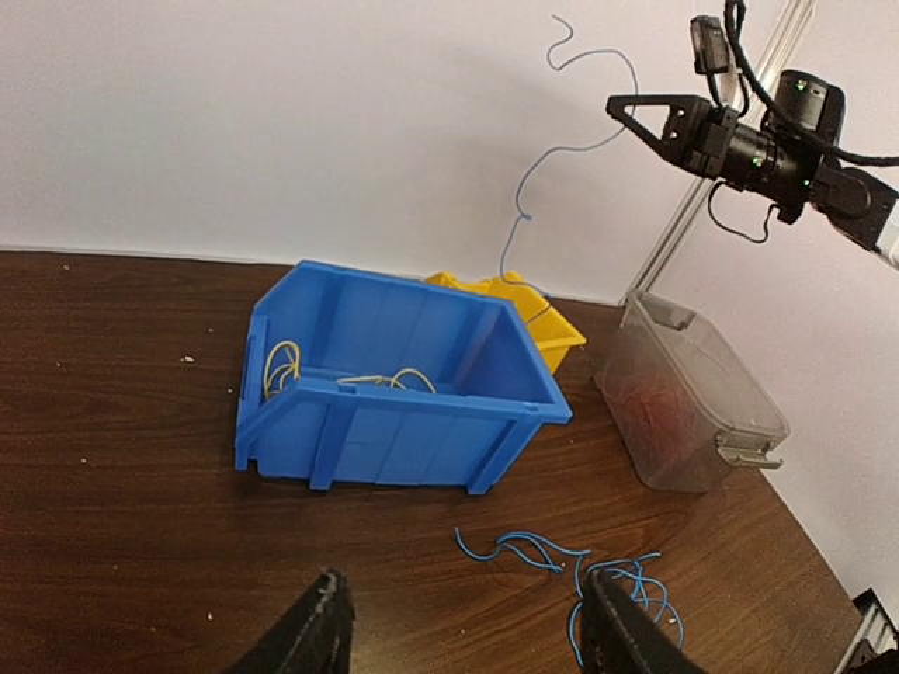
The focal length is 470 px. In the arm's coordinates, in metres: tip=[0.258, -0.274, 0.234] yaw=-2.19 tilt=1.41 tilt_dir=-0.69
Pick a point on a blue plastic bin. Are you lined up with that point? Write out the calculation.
Blue plastic bin: at (323, 431)
Going straight down, the gripper lands: below the picture
Offset right in the picture ≈ -0.042 m
Offset up in the picture ≈ 0.169 m
Picture right, in the arm's axes = (cos(yaw), sin(yaw)) = (cos(-2.19), sin(-2.19)) = (-0.580, -0.814)
Picture up, in the arm's axes = (-sin(yaw), cos(yaw)) = (0.814, -0.580)
Move = offset right × picture right + offset up × picture up = -0.042 × (-0.580, -0.814) + 0.169 × (0.814, -0.580) = (0.162, -0.064) m
Target = tip + move = (0.258, -0.274) + (0.162, -0.064) = (0.420, -0.338) m
Distance to move = √(0.162² + (-0.064)²) = 0.174 m
Lined up (within 0.02 m)? 0.174 ≥ 0.02, so no
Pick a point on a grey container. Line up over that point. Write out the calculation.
Grey container: at (694, 417)
Going straight down, the gripper lands: below the picture
Offset right in the picture ≈ 0.284 m
Offset up in the picture ≈ 0.269 m
Picture right, in the arm's axes = (cos(yaw), sin(yaw)) = (cos(-2.19), sin(-2.19)) = (-0.580, -0.814)
Picture up, in the arm's axes = (-sin(yaw), cos(yaw)) = (0.814, -0.580)
Move = offset right × picture right + offset up × picture up = 0.284 × (-0.580, -0.814) + 0.269 × (0.814, -0.580) = (0.054, -0.387) m
Target = tip + move = (0.258, -0.274) + (0.054, -0.387) = (0.312, -0.661) m
Distance to move = √(0.054² + (-0.387)²) = 0.391 m
Lined up already (within 0.02 m)? 0.391 ≥ 0.02, so no
